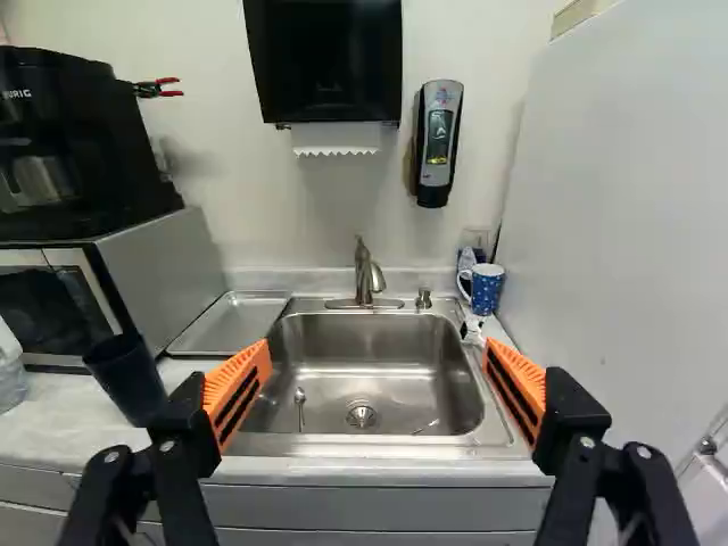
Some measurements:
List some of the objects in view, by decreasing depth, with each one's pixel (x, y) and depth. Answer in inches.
1. stainless steel sink: [357, 382]; 34.2 in
2. metal tray: [238, 320]; 32.9 in
3. blue mug: [488, 279]; 30.0 in
4. soap dispenser: [438, 101]; 25.5 in
5. red handled pliers: [146, 89]; 24.8 in
6. silver microwave: [151, 279]; 24.8 in
7. black paper towel dispenser: [313, 60]; 20.3 in
8. black cup: [123, 364]; 17.7 in

